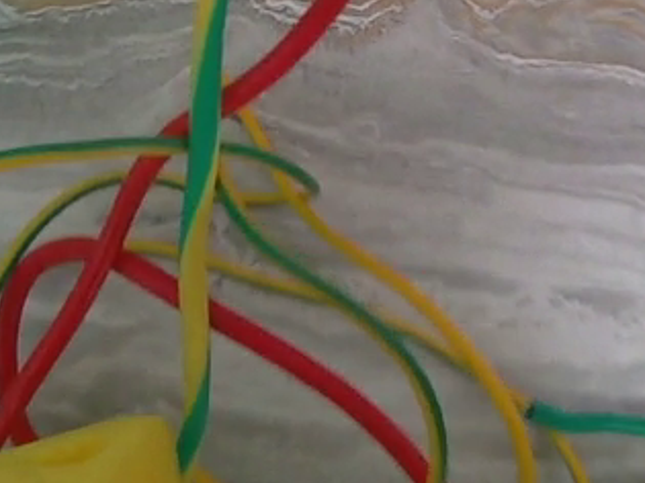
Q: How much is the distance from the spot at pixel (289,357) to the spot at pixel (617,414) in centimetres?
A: 5.2 cm
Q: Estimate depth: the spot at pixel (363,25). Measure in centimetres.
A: 12.0 cm
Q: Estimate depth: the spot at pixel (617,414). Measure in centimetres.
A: 12.5 cm
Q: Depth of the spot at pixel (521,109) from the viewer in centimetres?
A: 12.3 cm
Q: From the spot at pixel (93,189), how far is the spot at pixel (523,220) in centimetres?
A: 6.4 cm
